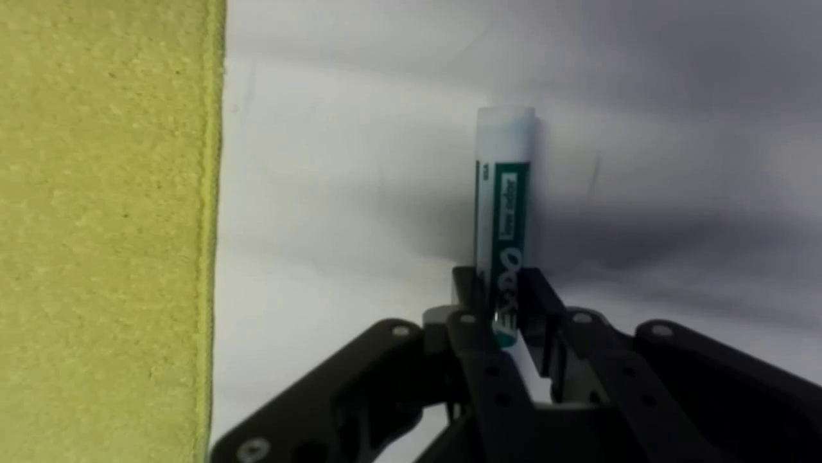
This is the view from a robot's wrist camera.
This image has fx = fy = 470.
- estimated depth of the yellow cloth @ x=112, y=62 (inches): 7
- the marker @ x=506, y=121 tip-to-tip length (inches): 3
- point-to-point distance the yellow cloth @ x=112, y=62–the marker @ x=506, y=121 (inches): 6
